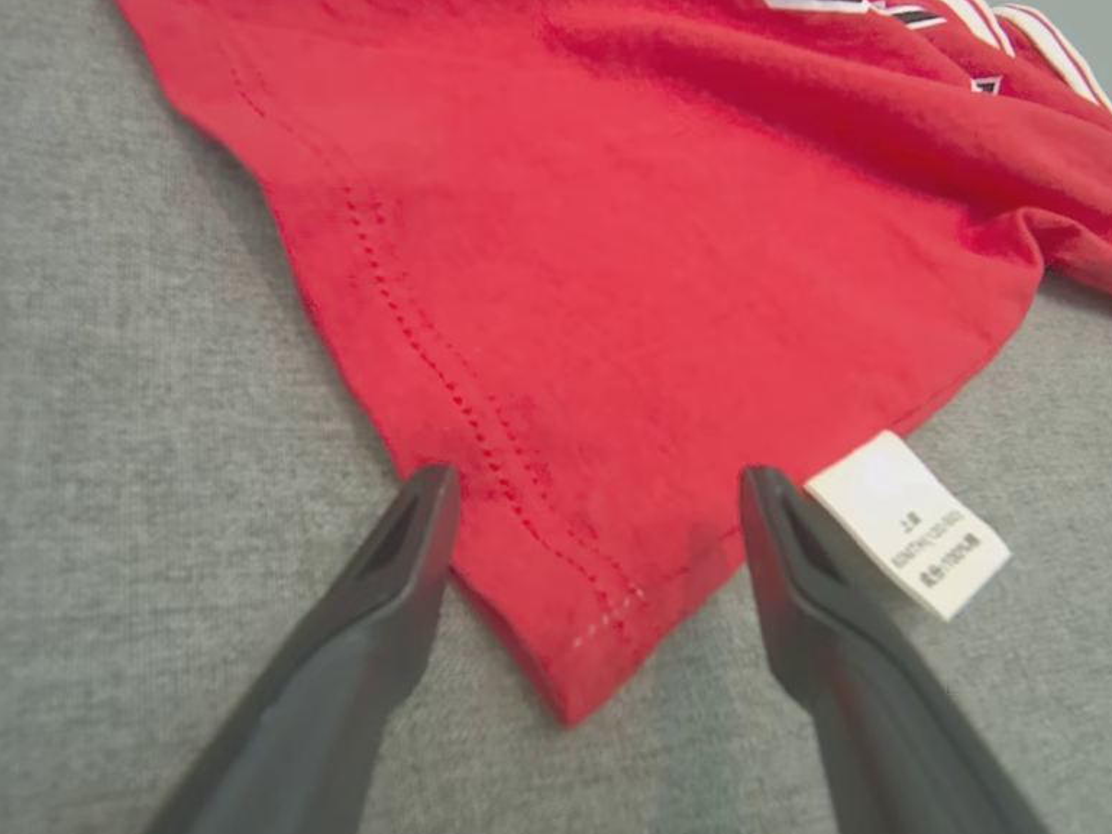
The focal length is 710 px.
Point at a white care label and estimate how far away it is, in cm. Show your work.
Position in the image: (927, 540)
Edge pixels: (845, 458), (977, 590)
Span in pixels = sqrt((977 - 845)**2 + (590 - 458)**2) = 187 px
True span ~ 3.0 cm
Depth = focal length * true span / span in pixels = 710 * 3.0 / 187 = 11.4 cm
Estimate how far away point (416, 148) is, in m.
0.13
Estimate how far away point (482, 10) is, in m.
0.16
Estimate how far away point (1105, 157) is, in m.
0.22
